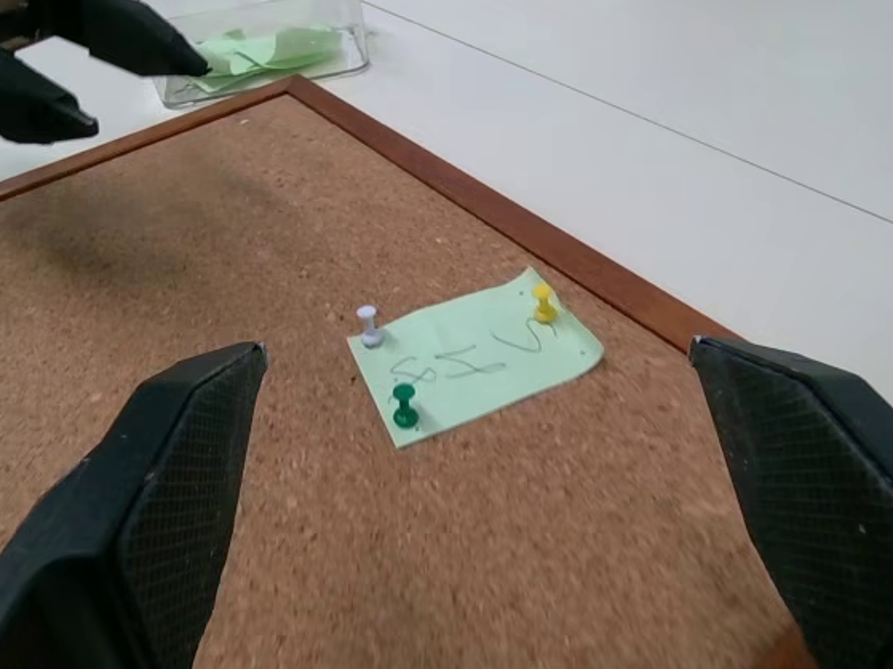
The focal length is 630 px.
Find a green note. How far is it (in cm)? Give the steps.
Location: (478, 352)
Endpoints: (370, 395), (573, 313)
Apparent size = sqrt((573 - 370)**2 + (395 - 313)**2) = 219 px
True size ~ 7.5 cm
Depth = focal length * true size / apparent size = 630 * 7.5 / 219 = 21.6 cm
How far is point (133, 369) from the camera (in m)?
0.22
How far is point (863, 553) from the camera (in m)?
0.06
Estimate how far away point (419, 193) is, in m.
0.29
